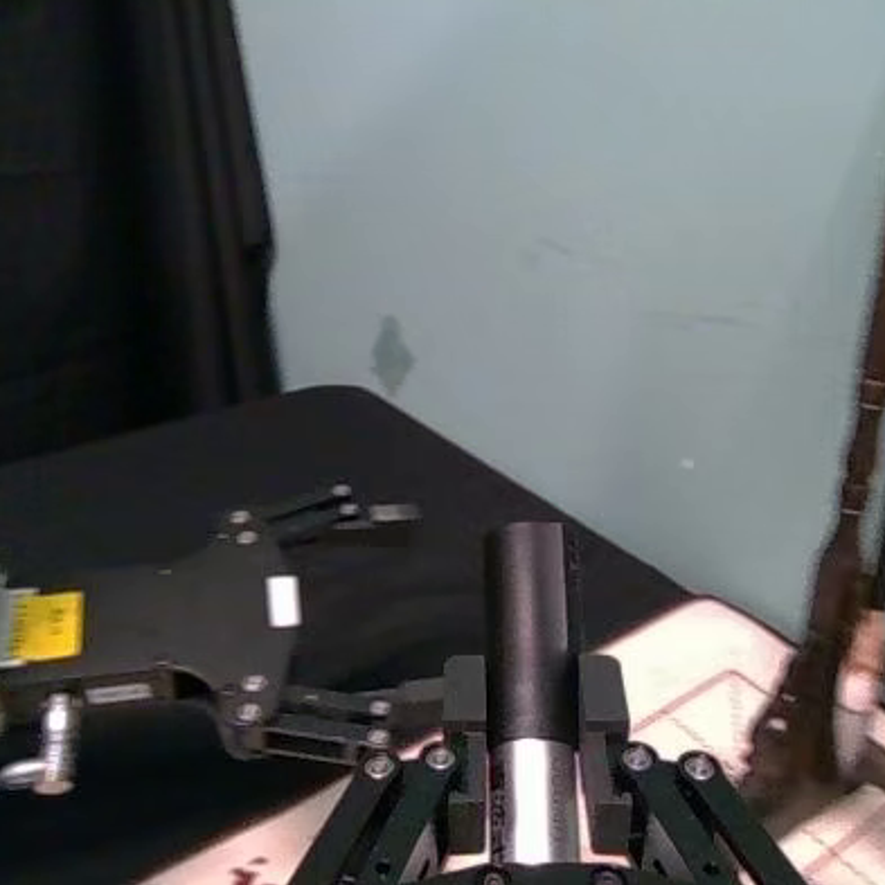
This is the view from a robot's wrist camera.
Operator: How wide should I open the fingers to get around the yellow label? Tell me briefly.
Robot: 2.1 cm, roughly.
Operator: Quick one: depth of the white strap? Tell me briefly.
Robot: This image doesn't seem to have a white strap in it.
